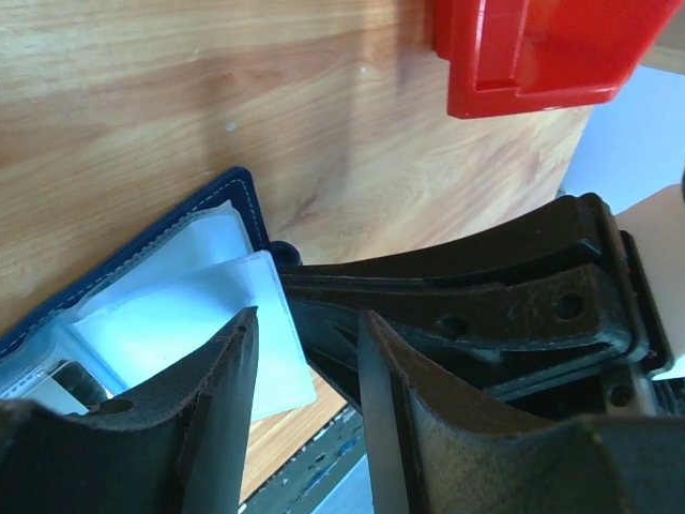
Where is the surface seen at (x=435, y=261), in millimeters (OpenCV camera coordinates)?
(31, 2, 161)

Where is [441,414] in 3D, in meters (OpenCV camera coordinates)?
(0.014, 0.023, 0.069)

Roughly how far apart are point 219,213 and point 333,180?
0.068m

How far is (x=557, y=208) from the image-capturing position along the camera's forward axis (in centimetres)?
15.0

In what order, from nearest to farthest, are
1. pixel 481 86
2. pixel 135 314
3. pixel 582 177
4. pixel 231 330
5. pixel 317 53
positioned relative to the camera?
pixel 231 330
pixel 135 314
pixel 317 53
pixel 481 86
pixel 582 177

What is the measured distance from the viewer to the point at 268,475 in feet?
1.011

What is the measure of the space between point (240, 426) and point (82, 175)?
7.5 cm

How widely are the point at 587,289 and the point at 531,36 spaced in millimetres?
153

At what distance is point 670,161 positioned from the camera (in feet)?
1.964

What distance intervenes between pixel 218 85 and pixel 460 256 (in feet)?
0.311

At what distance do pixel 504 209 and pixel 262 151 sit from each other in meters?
0.360

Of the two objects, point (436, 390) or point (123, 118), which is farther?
point (123, 118)

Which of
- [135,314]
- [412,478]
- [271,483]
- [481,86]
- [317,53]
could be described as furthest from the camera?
[271,483]

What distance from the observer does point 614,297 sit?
5.20 inches

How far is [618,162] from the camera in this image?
2.089 feet

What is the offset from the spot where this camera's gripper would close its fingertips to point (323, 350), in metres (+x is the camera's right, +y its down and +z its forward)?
(0.004, 0.018, 0.032)

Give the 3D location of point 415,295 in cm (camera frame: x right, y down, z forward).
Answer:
(2.3, 1.2, 15.3)

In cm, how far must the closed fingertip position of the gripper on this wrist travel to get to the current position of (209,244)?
4.1

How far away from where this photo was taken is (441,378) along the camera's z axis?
0.091 metres

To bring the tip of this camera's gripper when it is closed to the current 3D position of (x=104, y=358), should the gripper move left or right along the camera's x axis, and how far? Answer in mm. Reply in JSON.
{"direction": "left", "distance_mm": 63}

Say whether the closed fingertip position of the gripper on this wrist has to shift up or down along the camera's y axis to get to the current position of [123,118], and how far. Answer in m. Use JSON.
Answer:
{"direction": "up", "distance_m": 0.055}

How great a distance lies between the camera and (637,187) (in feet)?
2.091

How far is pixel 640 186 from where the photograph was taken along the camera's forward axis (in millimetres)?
634

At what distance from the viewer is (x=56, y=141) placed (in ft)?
0.348

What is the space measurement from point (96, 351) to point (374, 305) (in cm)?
8.8

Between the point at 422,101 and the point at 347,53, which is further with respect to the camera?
the point at 422,101

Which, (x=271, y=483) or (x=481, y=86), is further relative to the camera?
(x=271, y=483)
